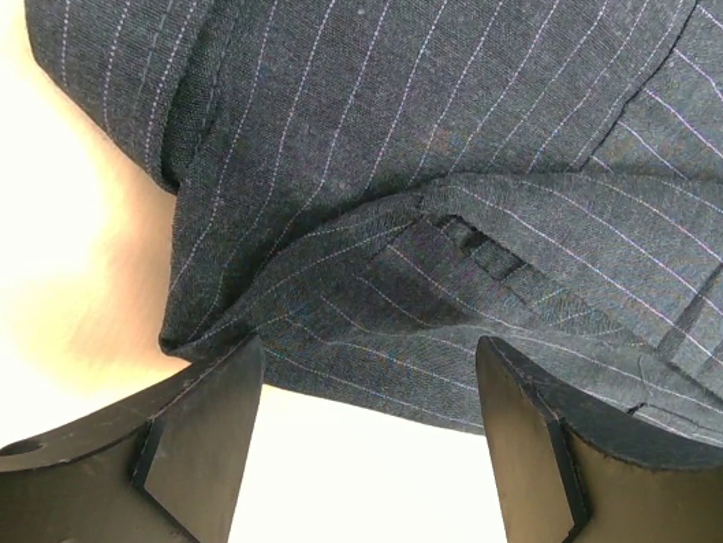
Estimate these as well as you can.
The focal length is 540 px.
For this image, determine the depth of the spot at pixel <93, 453>. In cm, please. Number only.
Answer: 7.1
What's the z-distance of the spot at pixel <268, 313> from the camera? In cm, please. Number only.
Answer: 14.1
how far apart the spot at pixel <226, 308> and the spot at pixel <573, 173>
In cm, please. Number only.
Answer: 10.9
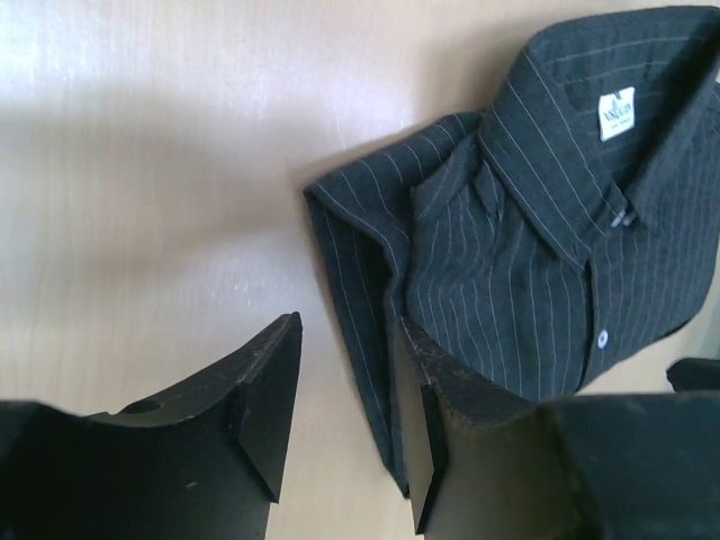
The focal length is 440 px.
For this image, determine the depth of the spot at pixel <381, 519>. In cm, please. Number only.
Answer: 29.0
What's the z-distance of the spot at pixel <594, 115> from the camera? In cm, please. Number only.
Answer: 21.9
how far apart the spot at pixel <378, 305> and the spot at pixel <666, 199>
In cm, please. Number only.
Answer: 19.8
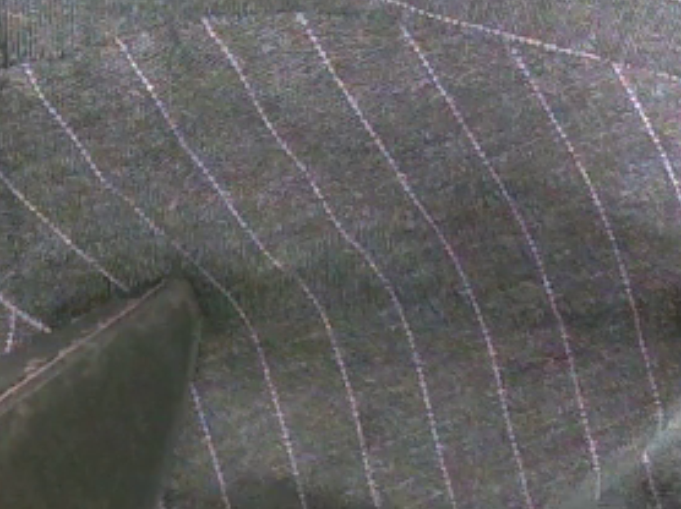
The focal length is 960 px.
For this image, determine the depth of the spot at pixel <368, 216>. In cm, please. Number only.
Answer: 14.1
What's the z-distance of the spot at pixel <471, 111> from the camera? In cm, please. Number only.
Answer: 13.5
how far apart the spot at pixel <165, 64> and the spot at pixel <657, 473>
In cm, please. Number only.
Answer: 10.3
